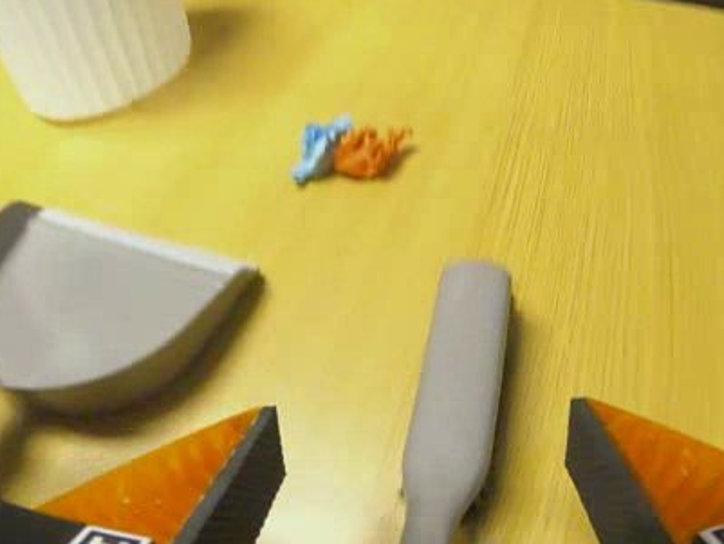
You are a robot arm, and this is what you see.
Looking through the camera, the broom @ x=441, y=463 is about 21.9 centimetres away.
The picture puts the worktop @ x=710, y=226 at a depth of 33.7 centimetres.
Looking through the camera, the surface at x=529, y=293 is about 32.6 centimetres away.
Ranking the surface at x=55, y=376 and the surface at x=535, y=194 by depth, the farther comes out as the surface at x=535, y=194.
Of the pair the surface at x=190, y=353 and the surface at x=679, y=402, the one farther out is the surface at x=190, y=353.
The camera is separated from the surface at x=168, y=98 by 50.3 centimetres.
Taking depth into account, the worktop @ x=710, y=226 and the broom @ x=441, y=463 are 26.1 centimetres apart.
